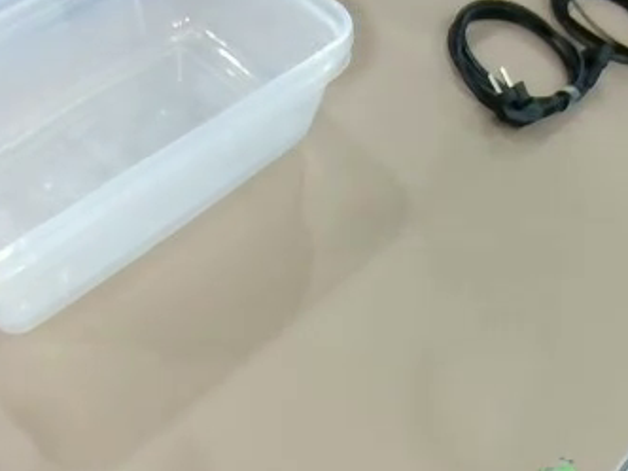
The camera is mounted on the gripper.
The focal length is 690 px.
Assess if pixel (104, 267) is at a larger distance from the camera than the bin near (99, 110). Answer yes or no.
no
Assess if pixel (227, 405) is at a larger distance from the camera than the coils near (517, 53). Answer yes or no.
no
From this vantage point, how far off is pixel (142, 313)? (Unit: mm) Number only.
461
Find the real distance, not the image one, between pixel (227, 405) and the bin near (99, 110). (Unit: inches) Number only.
10.5
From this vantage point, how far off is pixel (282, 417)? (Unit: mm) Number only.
434
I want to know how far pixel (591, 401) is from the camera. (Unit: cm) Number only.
46.9
